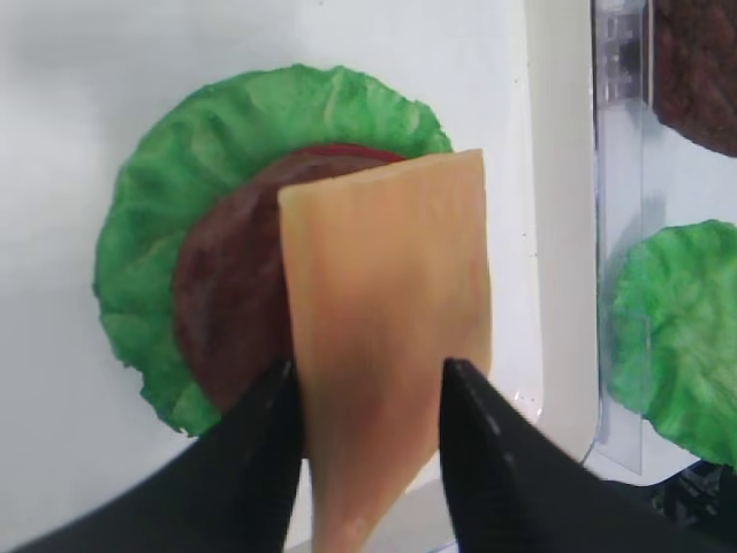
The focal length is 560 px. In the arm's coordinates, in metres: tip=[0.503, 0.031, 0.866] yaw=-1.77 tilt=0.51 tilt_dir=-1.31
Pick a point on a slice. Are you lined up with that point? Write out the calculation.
Slice: at (385, 242)
Where the gripper would land: (369, 378)
Error right in the picture ≈ 0.006 m
Error up in the picture ≈ 0.029 m
Picture right, in the arm's axes = (cos(yaw), sin(yaw)) = (cos(-1.77), sin(-1.77)) = (-0.198, -0.980)
Picture up, in the arm's axes = (-sin(yaw), cos(yaw)) = (0.980, -0.198)
Move = error right × picture right + error up × picture up = 0.006 × (-0.198, -0.980) + 0.029 × (0.980, -0.198) = (0.027, -0.012) m
Target = tip + move = (0.503, 0.031) + (0.027, -0.012) = (0.530, 0.019) m
Length of the move = √(0.027² + (-0.012)²) = 0.030 m
Lined up (within 0.02 m)? 0.030 ≥ 0.02, so no
